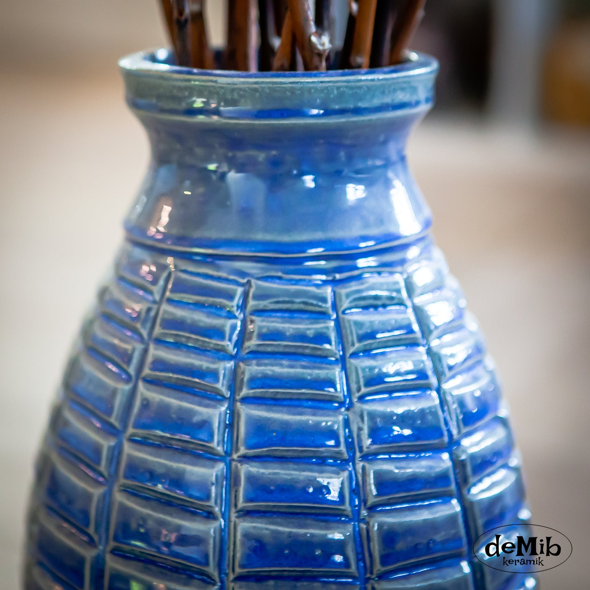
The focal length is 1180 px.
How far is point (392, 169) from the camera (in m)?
0.353
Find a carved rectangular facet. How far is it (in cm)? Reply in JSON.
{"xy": [292, 547], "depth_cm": 32.6}
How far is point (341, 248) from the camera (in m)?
0.339
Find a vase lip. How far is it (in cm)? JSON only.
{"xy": [175, 71], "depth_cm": 33.4}
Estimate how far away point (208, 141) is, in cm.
33.8
